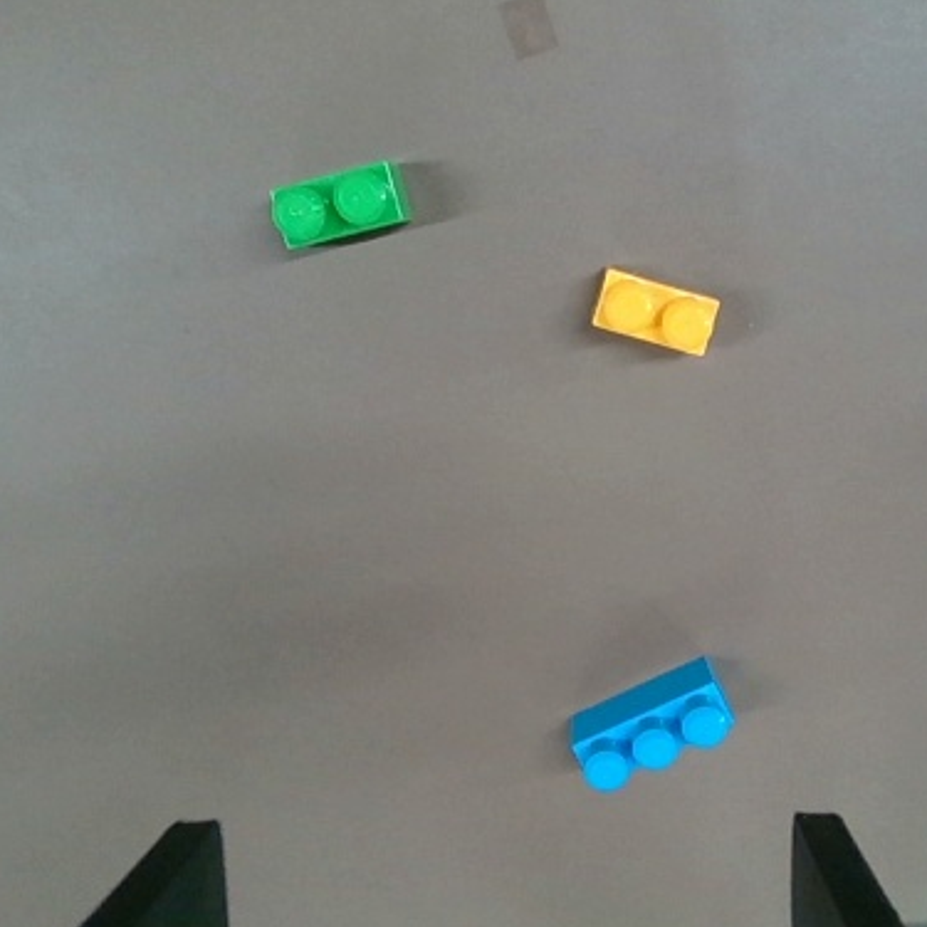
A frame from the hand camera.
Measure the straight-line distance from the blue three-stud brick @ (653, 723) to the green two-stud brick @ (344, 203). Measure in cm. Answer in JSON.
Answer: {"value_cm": 33}
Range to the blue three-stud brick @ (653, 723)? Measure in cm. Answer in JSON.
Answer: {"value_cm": 56}
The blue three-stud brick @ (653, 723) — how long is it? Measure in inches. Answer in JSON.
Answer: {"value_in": 4}
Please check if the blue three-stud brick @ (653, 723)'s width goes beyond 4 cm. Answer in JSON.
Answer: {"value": true}
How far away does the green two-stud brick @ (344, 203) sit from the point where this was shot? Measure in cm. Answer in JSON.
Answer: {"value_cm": 47}
